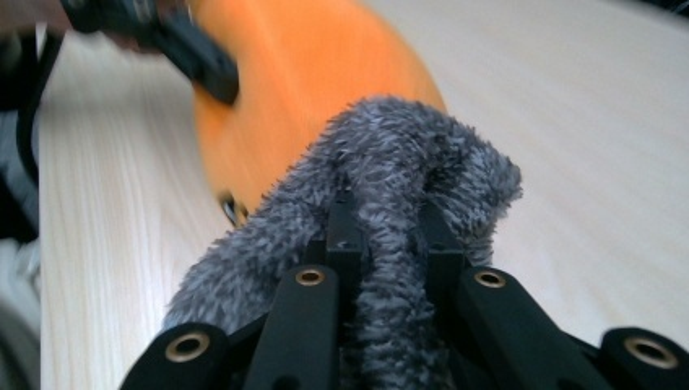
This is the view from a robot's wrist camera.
**I'd like to know the distance between the point at 621,298 and the point at 400,283. Report lengths in mm. Roughly is fine. Say it as you would aloud.**
One hundred seventy-two millimetres.

**Give me the depth of the point at 138,299. Report lengths in mm. Roughly is fine. Say it as you would aloud.**
One hundred eighty-one millimetres.

**How far away from the viewer does the point at 221,317 sit? Report lengths in mm. Roughly is fine. Say it as you would aloud.**
Eighty-two millimetres.

**depth of the point at 190,91
Report lengths in mm. Roughly is fine. Say it as you would aloud.**
Three hundred one millimetres.

**Can you tell how far the point at 186,177 is from the camera? Report lengths in mm. Roughly is fine. Say it as you would aloud.**
Two hundred thirty-seven millimetres.

**How far away from the viewer does the point at 151,205 sit? Report lengths in mm. Roughly is fine. Say it as you would aloud.**
Two hundred twenty-two millimetres.

**What depth would a depth sensor at the camera report for the point at 400,283? Report lengths in mm. Roughly is fine. Say it as you would aloud.**
Seventy-three millimetres.

**Camera-to-point at 621,298 range? Report lengths in mm. Roughly is fine. Say it as you would aloud.**
One hundred eighty millimetres.

